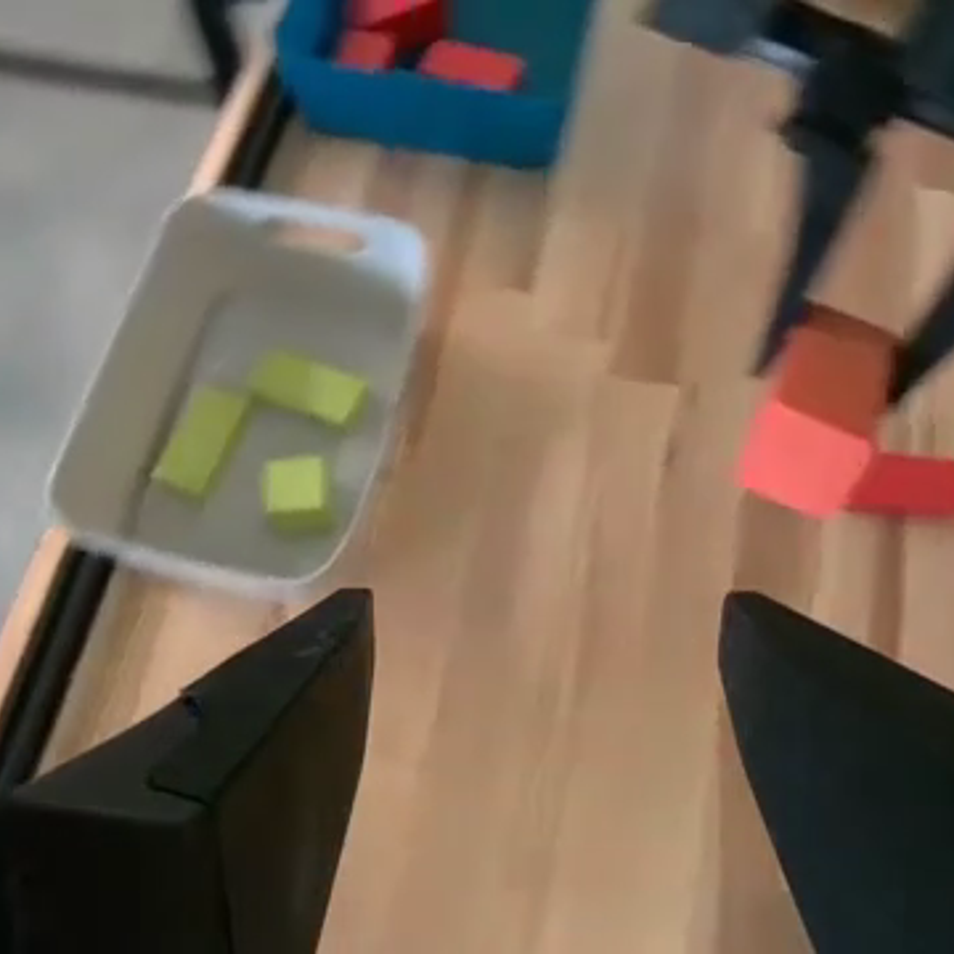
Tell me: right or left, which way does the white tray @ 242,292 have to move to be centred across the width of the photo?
right
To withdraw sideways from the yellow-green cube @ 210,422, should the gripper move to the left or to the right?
right
